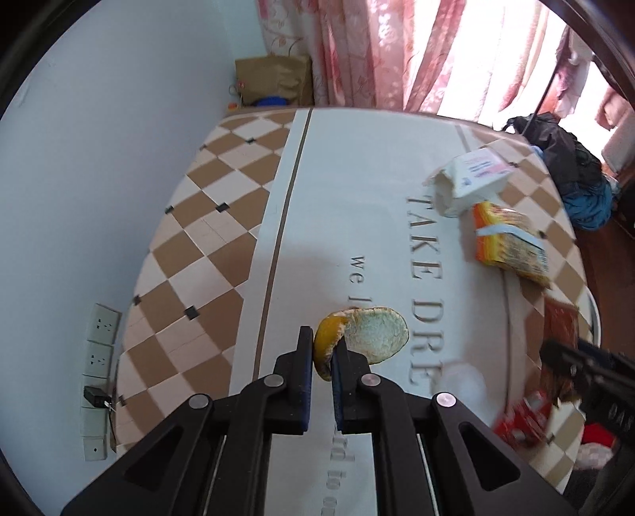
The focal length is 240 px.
### Give me the range from the camera to the orange peel located at (363, 337). Answer in centimeters. Roughly is fine.
12 centimetres.

### Guess how far the spot at pixel (294, 361) is from the lens. Answer in centimeters. Roughly is fine.
9 centimetres.

### The checkered tablecloth located at (191, 222) or the spot at pixel (220, 320): which one is nearer the camera?
The spot at pixel (220, 320).

### i need the depth for the spot at pixel (357, 449)
Answer in centimeters. Roughly is fine.
16 centimetres.

